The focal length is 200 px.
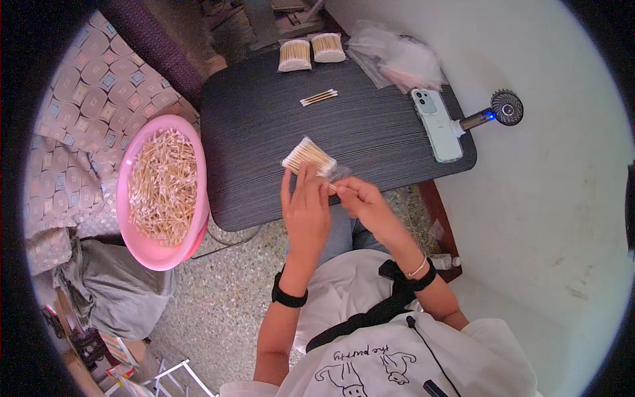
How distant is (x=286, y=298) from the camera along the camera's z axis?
0.296 meters

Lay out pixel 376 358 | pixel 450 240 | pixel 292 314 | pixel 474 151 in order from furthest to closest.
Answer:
pixel 450 240, pixel 474 151, pixel 292 314, pixel 376 358

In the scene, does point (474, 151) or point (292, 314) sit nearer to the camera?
point (292, 314)

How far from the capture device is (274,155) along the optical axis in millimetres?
349

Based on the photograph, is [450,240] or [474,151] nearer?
[474,151]

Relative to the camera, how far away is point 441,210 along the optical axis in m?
0.736

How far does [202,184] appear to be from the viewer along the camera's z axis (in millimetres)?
302

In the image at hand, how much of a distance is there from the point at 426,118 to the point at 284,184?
30.4 cm

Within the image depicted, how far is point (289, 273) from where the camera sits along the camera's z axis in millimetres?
300

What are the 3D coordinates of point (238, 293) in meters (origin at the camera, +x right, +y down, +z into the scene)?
(-0.451, 0.402, 0.839)

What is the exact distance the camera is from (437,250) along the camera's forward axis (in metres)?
0.837

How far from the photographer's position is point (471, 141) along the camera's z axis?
36.2 cm

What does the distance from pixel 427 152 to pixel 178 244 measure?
1.802 feet

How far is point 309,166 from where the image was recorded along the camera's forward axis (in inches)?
12.13

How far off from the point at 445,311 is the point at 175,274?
119.0cm

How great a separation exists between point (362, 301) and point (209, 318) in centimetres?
95.9

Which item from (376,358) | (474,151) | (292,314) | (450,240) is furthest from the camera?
(450,240)

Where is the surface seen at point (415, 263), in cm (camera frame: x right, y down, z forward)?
(13.0, 8.3, 29.2)

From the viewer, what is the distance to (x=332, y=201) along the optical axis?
0.314m

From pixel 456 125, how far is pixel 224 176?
48.9 cm

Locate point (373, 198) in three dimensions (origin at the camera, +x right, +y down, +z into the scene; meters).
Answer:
(0.060, -0.017, 0.294)

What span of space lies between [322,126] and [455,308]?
42.8 cm

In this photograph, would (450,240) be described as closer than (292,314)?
No
